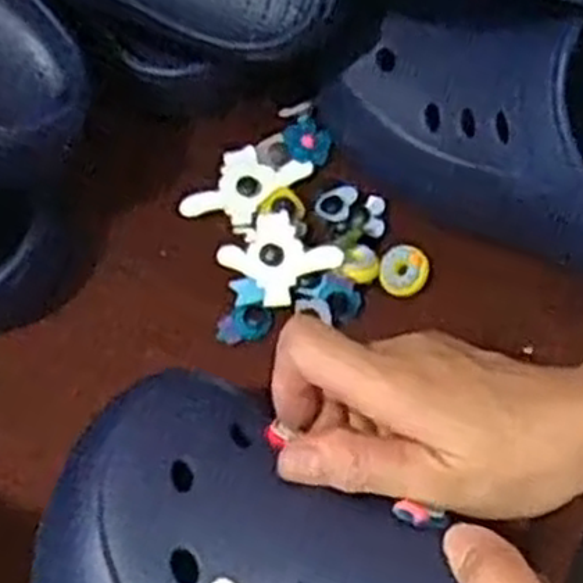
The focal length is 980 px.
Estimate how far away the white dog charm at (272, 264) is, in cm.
45.6
